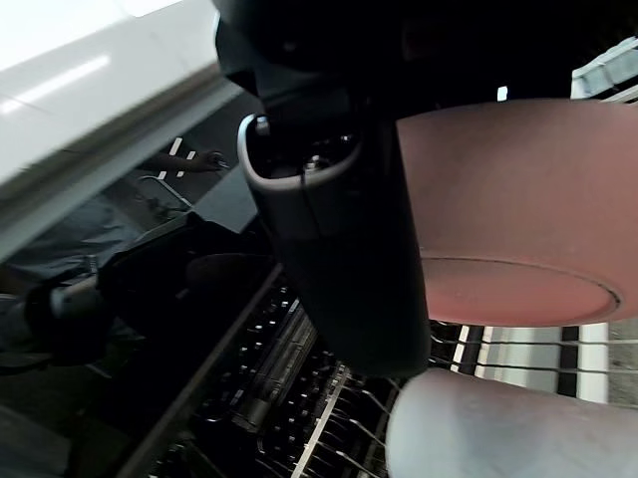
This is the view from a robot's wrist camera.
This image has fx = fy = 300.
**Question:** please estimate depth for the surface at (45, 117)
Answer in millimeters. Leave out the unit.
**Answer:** 149

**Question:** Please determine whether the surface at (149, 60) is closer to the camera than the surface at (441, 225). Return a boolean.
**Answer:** false

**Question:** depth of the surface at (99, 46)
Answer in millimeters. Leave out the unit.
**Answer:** 178

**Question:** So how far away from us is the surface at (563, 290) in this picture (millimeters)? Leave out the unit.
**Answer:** 129

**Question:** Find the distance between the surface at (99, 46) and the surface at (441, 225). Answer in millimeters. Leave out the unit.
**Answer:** 224

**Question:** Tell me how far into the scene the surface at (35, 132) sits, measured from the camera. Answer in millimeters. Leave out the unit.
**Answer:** 147

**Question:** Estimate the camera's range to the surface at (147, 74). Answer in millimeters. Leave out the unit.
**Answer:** 198

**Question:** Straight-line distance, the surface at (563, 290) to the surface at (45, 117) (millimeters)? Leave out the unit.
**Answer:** 257

